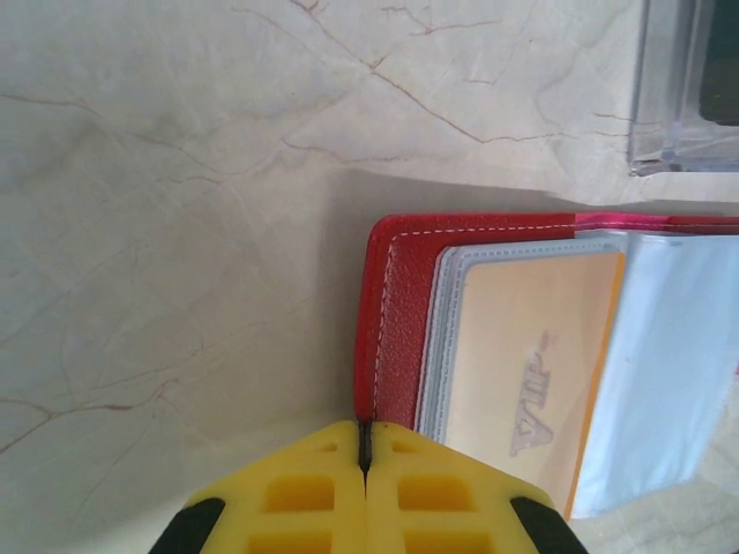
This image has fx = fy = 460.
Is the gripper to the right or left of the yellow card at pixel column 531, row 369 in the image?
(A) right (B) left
B
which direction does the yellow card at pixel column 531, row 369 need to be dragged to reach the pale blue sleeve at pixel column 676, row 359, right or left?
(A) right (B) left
A
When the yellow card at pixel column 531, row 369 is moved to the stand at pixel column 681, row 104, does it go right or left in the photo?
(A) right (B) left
A
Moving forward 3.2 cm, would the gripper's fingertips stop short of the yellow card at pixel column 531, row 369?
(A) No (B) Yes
A
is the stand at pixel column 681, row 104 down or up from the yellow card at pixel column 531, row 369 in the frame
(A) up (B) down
A
